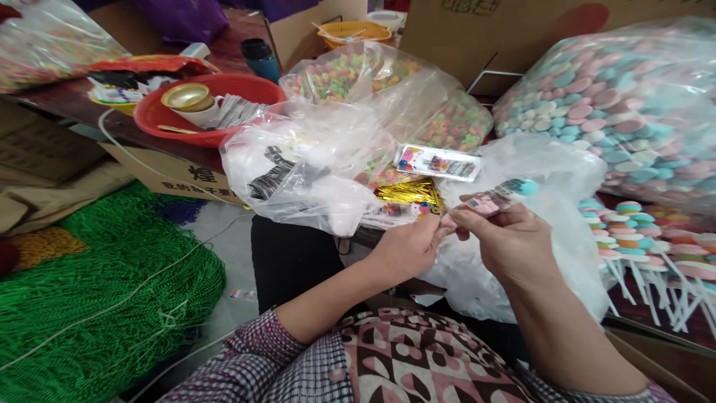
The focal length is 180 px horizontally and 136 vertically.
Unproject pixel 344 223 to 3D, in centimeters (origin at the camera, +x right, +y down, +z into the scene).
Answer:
(-2.2, 4.7, 28.7)

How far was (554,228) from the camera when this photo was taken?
244 millimetres

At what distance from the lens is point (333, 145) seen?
0.319 metres

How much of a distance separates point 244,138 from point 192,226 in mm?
1086

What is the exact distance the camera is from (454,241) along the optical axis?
0.895 ft

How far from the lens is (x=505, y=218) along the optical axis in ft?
0.622

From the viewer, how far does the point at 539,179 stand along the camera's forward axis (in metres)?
0.247

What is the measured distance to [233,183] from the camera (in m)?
0.292

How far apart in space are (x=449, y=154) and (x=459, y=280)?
11.20 inches

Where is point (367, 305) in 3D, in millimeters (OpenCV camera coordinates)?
(21, 302, 385)

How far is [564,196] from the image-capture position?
0.786ft

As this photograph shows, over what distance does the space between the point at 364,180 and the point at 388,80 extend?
0.383 meters

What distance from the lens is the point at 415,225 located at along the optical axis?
0.683 feet

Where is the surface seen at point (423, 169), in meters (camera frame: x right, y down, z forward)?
(0.126, -0.082, 0.340)

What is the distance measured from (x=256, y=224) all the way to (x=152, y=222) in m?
1.112

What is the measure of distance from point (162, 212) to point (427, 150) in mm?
1334

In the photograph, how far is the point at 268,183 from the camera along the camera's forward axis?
293 millimetres
